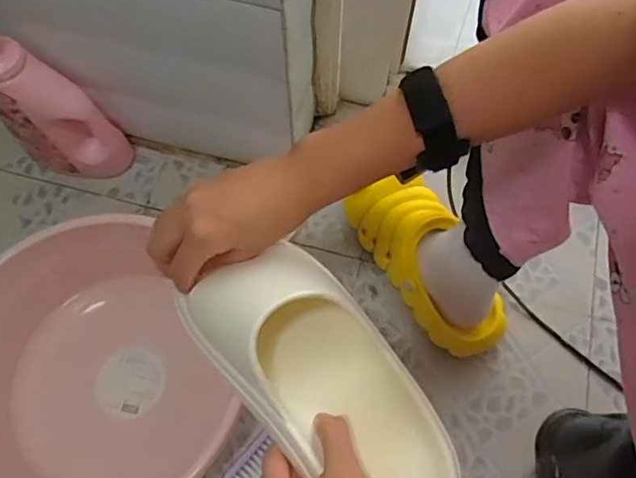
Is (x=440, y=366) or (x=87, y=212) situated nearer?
(x=440, y=366)

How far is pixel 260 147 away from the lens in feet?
2.366

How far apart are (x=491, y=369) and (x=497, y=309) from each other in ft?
0.251

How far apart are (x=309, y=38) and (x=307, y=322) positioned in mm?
376

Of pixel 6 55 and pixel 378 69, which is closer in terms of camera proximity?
pixel 6 55

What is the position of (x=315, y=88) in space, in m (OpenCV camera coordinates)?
(-0.002, -0.201, 0.726)

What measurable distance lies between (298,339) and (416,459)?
0.383 feet

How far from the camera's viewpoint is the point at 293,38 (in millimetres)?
636

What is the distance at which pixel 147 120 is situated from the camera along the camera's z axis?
0.729 metres

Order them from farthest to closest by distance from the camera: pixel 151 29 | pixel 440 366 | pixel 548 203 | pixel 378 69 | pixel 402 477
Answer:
1. pixel 378 69
2. pixel 440 366
3. pixel 151 29
4. pixel 548 203
5. pixel 402 477

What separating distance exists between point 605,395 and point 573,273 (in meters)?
0.155

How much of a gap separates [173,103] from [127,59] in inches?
3.06

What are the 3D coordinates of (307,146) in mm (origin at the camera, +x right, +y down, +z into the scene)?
(-7, -64, 378)

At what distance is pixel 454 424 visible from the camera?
61.8 centimetres

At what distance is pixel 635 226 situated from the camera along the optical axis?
378 mm

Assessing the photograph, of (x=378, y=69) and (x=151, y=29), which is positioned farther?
(x=378, y=69)

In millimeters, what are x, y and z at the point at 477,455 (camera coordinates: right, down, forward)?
(177, 240, 602)

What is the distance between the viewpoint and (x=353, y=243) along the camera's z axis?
0.708 metres

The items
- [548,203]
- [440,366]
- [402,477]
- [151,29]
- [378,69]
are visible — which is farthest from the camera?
[378,69]

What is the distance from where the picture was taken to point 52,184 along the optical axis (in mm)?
756

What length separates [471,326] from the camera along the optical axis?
0.620m

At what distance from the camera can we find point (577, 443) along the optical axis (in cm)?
54.0

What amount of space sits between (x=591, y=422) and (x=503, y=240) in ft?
0.734
